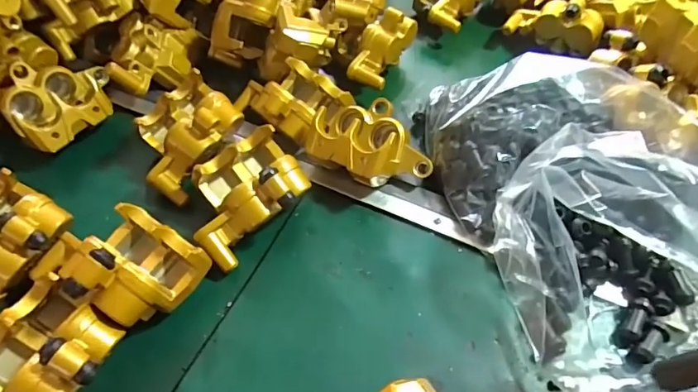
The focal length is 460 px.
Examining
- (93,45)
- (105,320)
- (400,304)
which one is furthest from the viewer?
(93,45)

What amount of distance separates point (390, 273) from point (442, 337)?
2.32 inches

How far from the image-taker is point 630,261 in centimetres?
34.3

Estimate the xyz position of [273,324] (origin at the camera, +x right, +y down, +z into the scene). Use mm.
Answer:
(-53, 90, 326)

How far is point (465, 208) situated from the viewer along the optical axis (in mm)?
369

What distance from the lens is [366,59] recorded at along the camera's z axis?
45.9 cm

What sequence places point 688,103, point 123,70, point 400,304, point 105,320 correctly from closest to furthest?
point 105,320 → point 400,304 → point 688,103 → point 123,70

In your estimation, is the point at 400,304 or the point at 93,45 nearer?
the point at 400,304

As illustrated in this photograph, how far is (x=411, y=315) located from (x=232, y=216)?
14.8 centimetres

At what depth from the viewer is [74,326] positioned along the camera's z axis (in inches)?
10.87

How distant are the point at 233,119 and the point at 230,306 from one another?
0.504 feet

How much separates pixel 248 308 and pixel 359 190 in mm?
130

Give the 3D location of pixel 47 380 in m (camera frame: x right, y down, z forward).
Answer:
(-0.167, 0.103, 0.258)

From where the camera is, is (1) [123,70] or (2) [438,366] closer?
(2) [438,366]

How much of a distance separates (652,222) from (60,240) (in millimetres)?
436

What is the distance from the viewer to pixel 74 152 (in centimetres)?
40.8

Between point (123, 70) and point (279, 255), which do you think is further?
point (123, 70)

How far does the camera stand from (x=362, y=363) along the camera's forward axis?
310mm

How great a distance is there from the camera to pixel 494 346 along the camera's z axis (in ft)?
1.039

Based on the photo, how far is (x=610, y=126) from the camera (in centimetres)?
39.9

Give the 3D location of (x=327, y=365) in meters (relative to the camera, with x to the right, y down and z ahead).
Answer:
(-0.014, 0.113, 0.310)

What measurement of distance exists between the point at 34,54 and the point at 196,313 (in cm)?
29.2

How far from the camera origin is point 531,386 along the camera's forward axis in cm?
30.3
